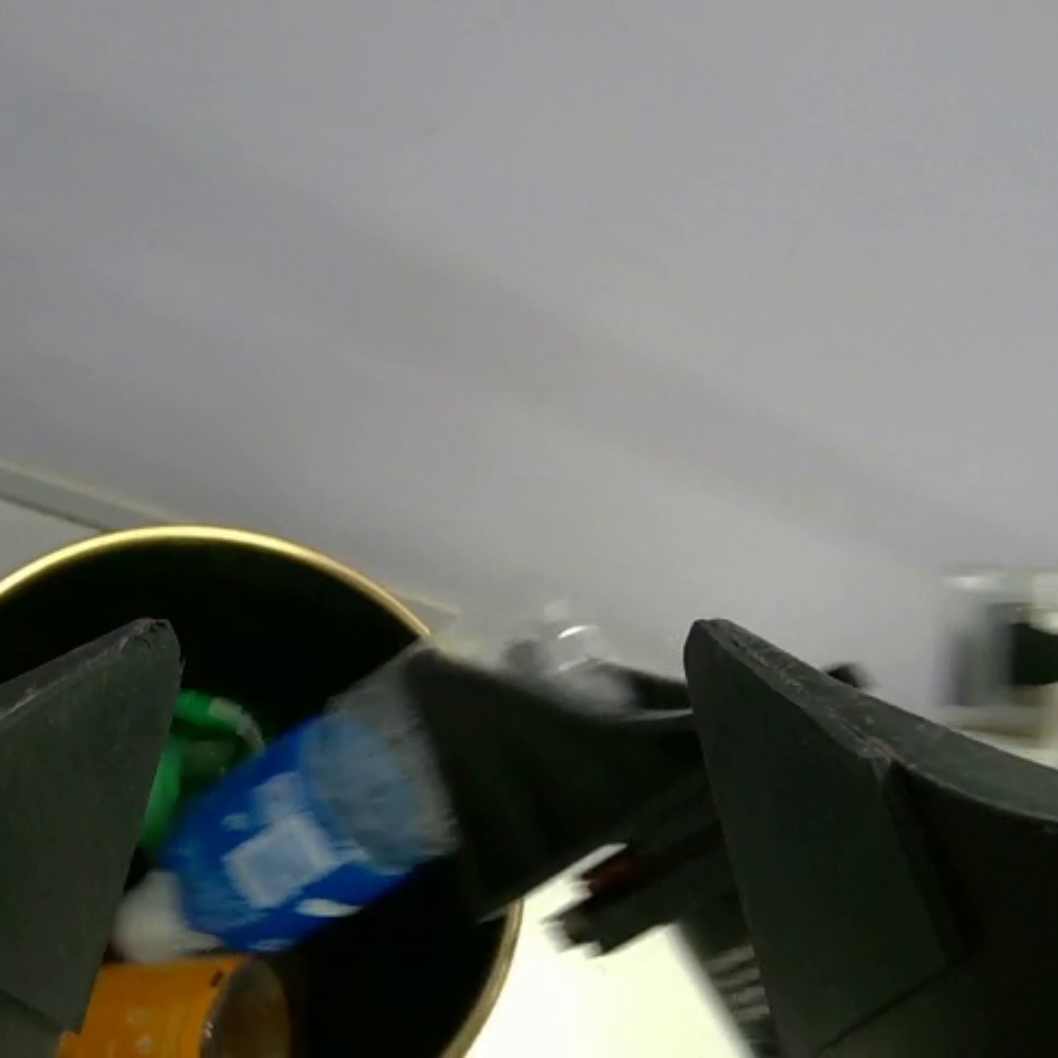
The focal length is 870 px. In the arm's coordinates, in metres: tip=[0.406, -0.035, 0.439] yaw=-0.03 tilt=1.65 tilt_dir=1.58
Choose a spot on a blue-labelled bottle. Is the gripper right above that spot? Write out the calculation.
Blue-labelled bottle: pixel (307, 832)
Going straight down, the gripper lands at: (148, 979)
Offset right in the picture ~ 0.027 m
Offset up in the picture ~ 0.031 m
Picture right, in the arm's axes = (cos(yaw), sin(yaw)) = (cos(-0.03), sin(-0.03)) = (1.000, -0.030)
Picture up, in the arm's axes = (-sin(yaw), cos(yaw)) = (0.030, 1.000)
Move = offset right * picture right + offset up * picture up = 0.027 * (1.000, -0.030) + 0.031 * (0.030, 1.000) = (0.028, 0.030) m
New position = tip + move = (0.406, -0.035) + (0.028, 0.030) = (0.434, -0.005) m
Distance to move = sqrt(0.028**2 + 0.030**2) = 0.041 m
Lined up (within 0.02 m)? 0.041 >= 0.02, so no
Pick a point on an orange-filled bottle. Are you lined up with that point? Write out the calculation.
Orange-filled bottle: pixel (199, 1008)
Going straight down, the gripper lands at: (148, 979)
Offset right in the picture ~ 0.015 m
Offset up in the picture ~ -0.009 m
Picture right, in the arm's axes = (cos(yaw), sin(yaw)) = (cos(-0.03), sin(-0.03)) = (1.000, -0.030)
Picture up, in the arm's axes = (-sin(yaw), cos(yaw)) = (0.030, 1.000)
Move = offset right * picture right + offset up * picture up = 0.015 * (1.000, -0.030) + (-0.009) * (0.030, 1.000) = (0.015, -0.009) m
New position = tip + move = (0.406, -0.035) + (0.015, -0.009) = (0.421, -0.044) m
Distance to move = sqrt(0.015**2 + (-0.009)**2) = 0.017 m
Lined up (within 0.02 m)? 0.017 < 0.02, so yes
